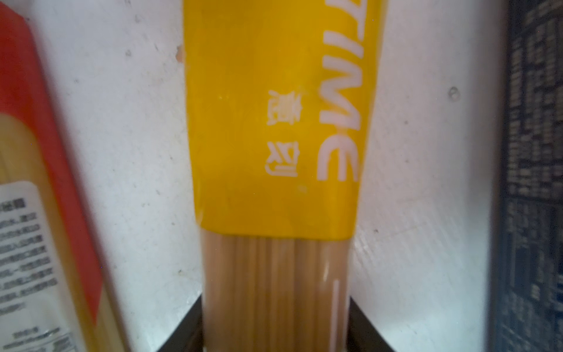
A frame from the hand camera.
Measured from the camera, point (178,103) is 9.5 centimetres away.
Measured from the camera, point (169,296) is 10.2 centimetres away.
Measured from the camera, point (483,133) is 8.8 centimetres away.
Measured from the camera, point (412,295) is 9.5 centimetres away.
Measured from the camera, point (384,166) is 9.2 centimetres away.
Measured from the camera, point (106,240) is 10.1 centimetres away.
